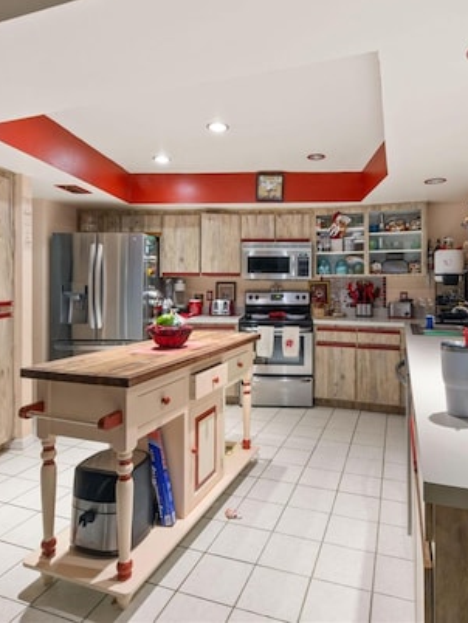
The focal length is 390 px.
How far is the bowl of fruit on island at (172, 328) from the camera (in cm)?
214.5
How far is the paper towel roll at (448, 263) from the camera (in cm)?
382.8
